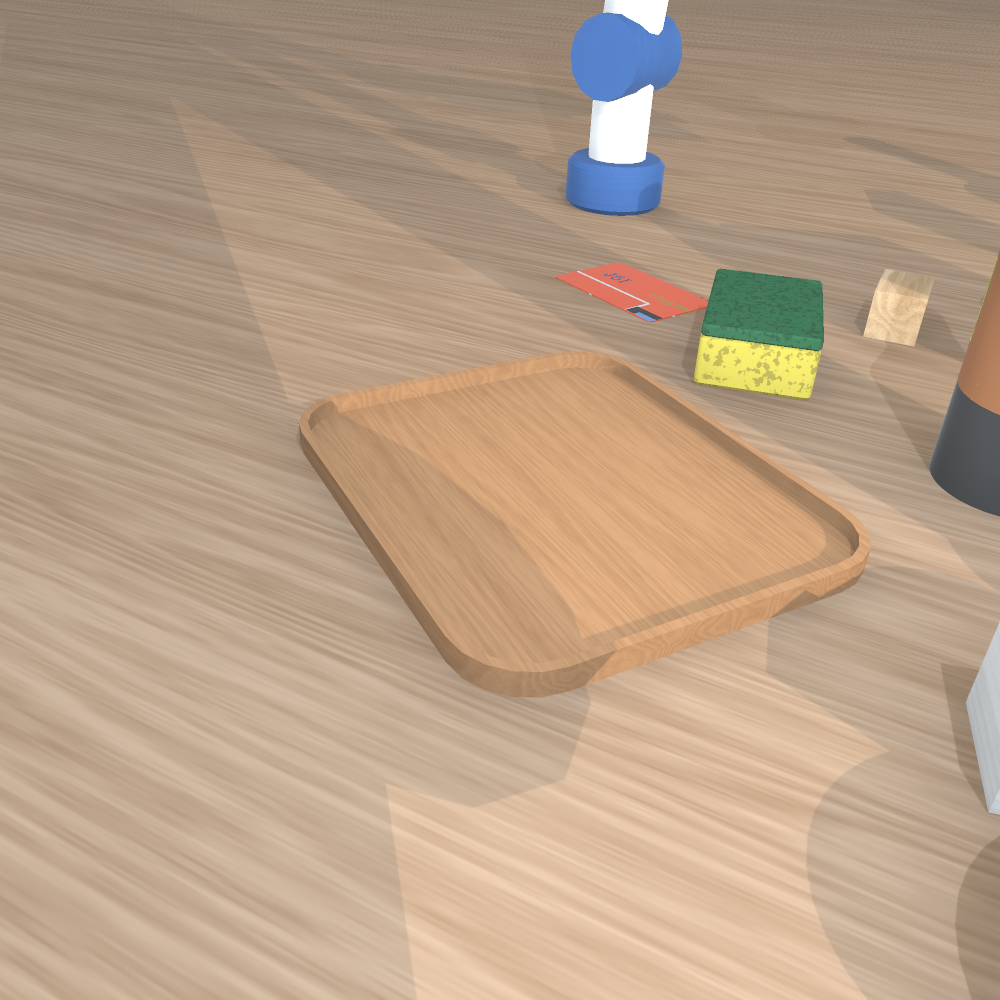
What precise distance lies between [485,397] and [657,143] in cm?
59.4

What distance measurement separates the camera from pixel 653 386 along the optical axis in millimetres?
431

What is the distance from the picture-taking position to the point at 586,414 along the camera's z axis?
41.9 cm

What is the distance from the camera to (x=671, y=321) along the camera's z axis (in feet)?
1.720

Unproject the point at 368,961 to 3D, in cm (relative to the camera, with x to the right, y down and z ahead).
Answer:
(-2.9, 10.1, 20.4)

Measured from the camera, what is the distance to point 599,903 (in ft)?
0.714

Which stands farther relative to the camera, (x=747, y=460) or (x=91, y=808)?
(x=747, y=460)

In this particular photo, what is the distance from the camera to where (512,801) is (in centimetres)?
24.1

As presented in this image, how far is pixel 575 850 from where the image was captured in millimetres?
230

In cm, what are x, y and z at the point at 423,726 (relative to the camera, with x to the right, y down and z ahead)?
(-2.1, 6.4, 26.2)

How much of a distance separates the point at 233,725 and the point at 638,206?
1.793 ft

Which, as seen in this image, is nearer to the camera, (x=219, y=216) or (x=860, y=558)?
(x=860, y=558)

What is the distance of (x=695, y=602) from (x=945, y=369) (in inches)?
10.24

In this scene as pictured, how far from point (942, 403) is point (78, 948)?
1.364 ft

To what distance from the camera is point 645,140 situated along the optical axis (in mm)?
691

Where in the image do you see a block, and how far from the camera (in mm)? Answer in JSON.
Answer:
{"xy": [898, 307], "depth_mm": 500}

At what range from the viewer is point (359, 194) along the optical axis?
72.3 cm

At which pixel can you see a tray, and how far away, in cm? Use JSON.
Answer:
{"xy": [572, 517], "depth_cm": 34.8}

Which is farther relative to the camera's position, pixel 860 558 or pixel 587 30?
pixel 587 30
